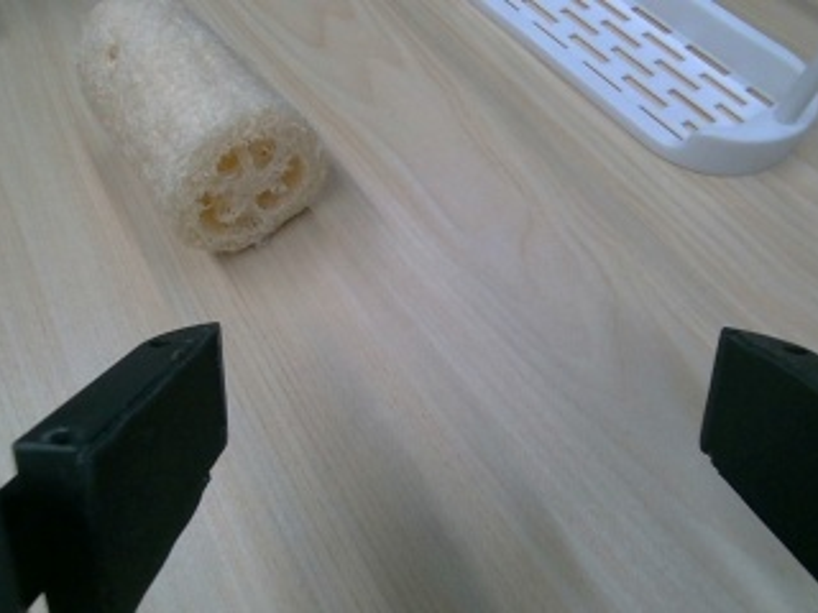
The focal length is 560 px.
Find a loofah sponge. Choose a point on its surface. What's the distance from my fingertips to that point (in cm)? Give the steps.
Where the fingertips would meet: at (452, 338), depth: about 11.2 cm
Loofah sponge: at (223, 146), depth: about 14.2 cm
Ahead = object depth - fingertip depth = 14.2 - 11.2 = 3.0 cm
Right of the fingertips: about -5.6 cm
Down from the fingertips: about -4.7 cm
Straight-line distance = sqrt(ahead^2 + right^2 + down^2) = sqrt(3.0^2 + (-5.6)^2 + (-4.7)^2) = 7.9 cm
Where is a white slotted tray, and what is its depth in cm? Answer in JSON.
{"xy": [686, 72], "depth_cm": 22.0}
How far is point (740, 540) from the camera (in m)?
0.136
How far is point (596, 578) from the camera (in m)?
0.132
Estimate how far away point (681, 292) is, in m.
0.172
